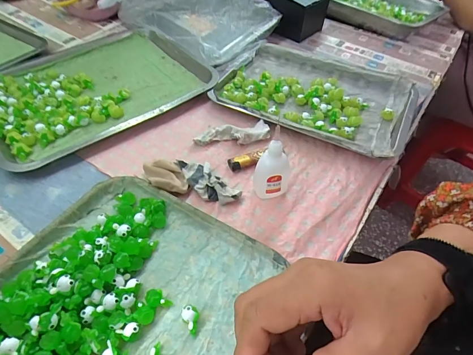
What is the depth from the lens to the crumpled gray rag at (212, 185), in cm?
40.4
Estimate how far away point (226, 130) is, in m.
0.454
